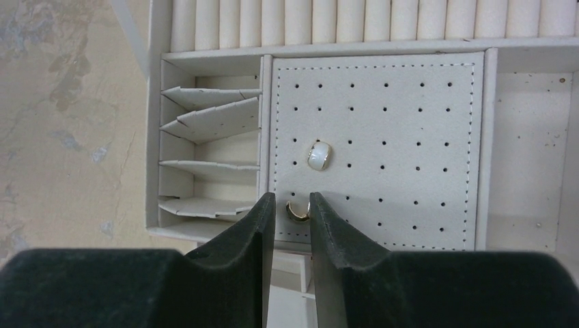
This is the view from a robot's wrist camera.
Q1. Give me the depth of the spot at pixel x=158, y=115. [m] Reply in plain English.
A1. The spot at pixel x=158, y=115 appears at a camera distance of 0.166 metres.

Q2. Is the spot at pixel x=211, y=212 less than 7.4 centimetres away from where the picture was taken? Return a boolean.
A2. false

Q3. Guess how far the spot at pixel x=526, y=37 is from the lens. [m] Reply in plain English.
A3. The estimated depth of the spot at pixel x=526, y=37 from the camera is 0.133 metres.

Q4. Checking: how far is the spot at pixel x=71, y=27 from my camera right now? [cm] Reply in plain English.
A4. The range from the camera to the spot at pixel x=71, y=27 is 27.4 centimetres.

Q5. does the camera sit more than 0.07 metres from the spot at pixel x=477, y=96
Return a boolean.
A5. true

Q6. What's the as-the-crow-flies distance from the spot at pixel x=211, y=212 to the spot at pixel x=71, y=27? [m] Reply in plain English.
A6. The Euclidean distance from the spot at pixel x=211, y=212 to the spot at pixel x=71, y=27 measures 0.252 metres.

